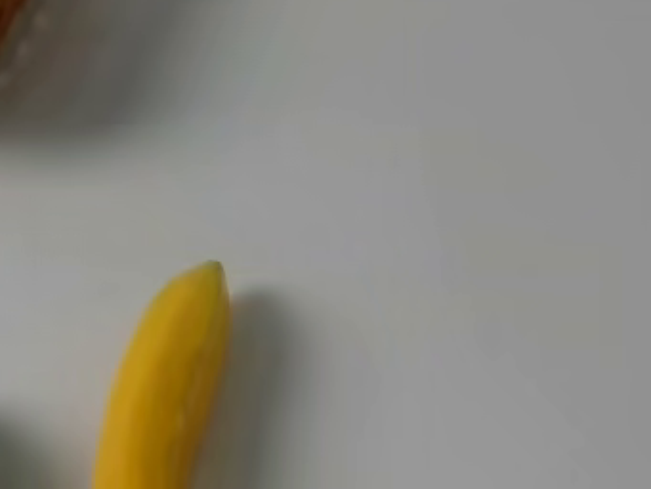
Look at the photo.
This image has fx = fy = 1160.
Q1. I want to know how far pixel 592,174 is from the camera.
1: 51.3 cm
2: 29.0 cm
3: 160.0 cm
4: 90.6 cm
A1. 1

Q2. camera to pixel 482,94 distance pls
1: 238.3 cm
2: 55.1 cm
3: 146.3 cm
4: 89.8 cm
A2. 2

Q3. Tell me how far it is between pixel 340,365 and pixel 592,174.
1: 15.1 cm
2: 7.7 cm
A3. 1

Q4. Tell me the distance from the viewpoint to pixel 558,134.
1: 53.0 cm
2: 124.3 cm
3: 81.2 cm
A4. 1

Q5. Depth of pixel 608,8 from the viewer?
1: 32.9 cm
2: 59.2 cm
A5. 2

